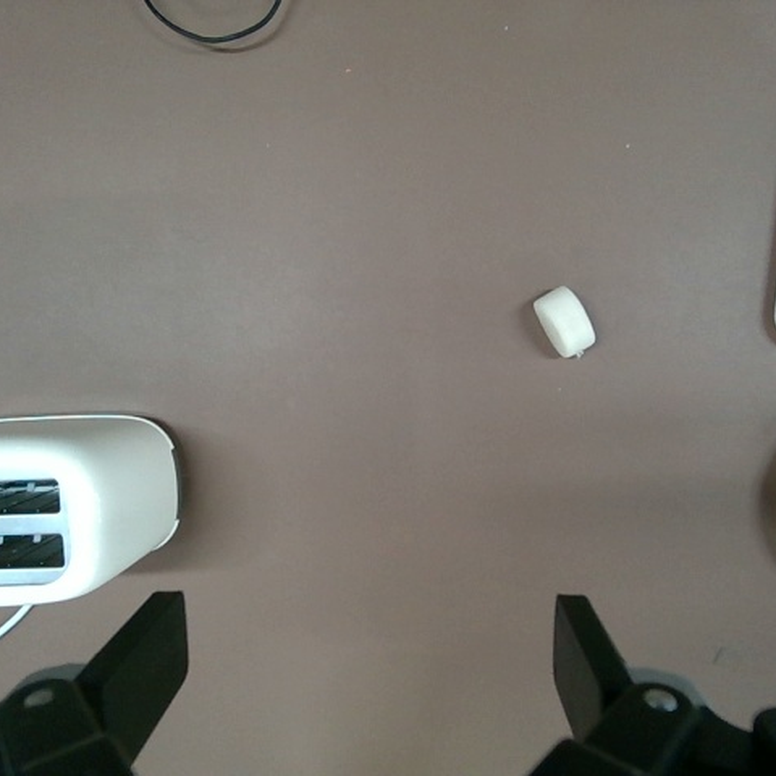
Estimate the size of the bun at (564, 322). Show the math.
Actual size ≈ 6.7 cm
Edge pixels: (548, 291), (582, 355)
Apparent size = √((582 - 548)² + (355 - 291)²) = 72 px
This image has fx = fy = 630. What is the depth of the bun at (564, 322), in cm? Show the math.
Distance = focal length · actual size / apparent size = 630 · 6.7 / 72 = 58.6 cm
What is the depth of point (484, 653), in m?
0.626
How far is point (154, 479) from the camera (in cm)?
56.2
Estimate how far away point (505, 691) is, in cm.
62.8
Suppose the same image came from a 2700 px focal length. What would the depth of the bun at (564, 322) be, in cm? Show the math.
Distance = focal length · actual size / apparent size = 2700 · 6.7 / 72 = 251.2 cm
